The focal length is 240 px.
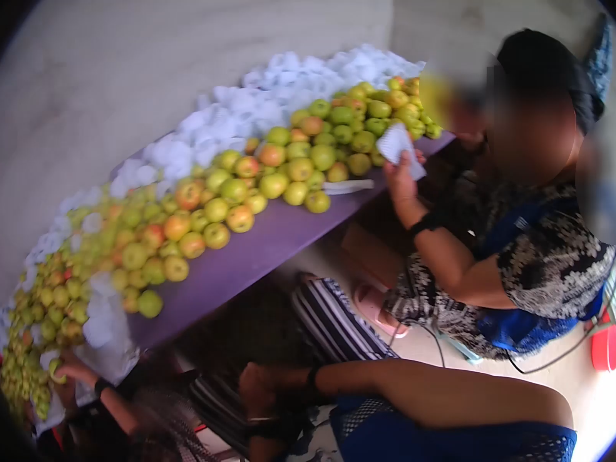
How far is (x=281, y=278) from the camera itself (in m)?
0.915

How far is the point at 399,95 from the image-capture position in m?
0.650

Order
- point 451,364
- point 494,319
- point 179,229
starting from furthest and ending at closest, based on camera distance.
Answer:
1. point 451,364
2. point 179,229
3. point 494,319

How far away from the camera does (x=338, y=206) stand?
1.994 ft

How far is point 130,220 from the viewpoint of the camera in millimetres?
586

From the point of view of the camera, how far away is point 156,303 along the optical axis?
0.456 meters

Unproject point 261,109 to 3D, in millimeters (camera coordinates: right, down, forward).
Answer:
(-151, -382, 668)

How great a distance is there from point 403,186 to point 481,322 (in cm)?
35.6

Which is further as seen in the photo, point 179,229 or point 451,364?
point 451,364

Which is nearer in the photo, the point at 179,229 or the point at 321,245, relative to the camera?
the point at 179,229

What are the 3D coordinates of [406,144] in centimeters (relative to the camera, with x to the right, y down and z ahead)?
(18.9, -16.7, 40.5)

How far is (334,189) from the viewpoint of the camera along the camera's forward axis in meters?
0.618

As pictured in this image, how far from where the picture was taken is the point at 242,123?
679 mm

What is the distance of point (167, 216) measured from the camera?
0.551 m

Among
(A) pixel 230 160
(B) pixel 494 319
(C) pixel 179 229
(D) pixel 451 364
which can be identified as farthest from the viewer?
(D) pixel 451 364

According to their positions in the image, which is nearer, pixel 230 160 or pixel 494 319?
pixel 494 319

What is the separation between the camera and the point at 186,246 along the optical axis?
20.13 inches

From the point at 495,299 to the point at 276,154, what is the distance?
1.956ft

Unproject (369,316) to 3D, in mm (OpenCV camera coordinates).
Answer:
(223, 315, 809)

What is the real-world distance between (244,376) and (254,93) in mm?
826

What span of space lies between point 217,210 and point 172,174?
260mm

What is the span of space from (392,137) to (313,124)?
27.5 centimetres

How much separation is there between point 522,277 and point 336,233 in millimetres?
672
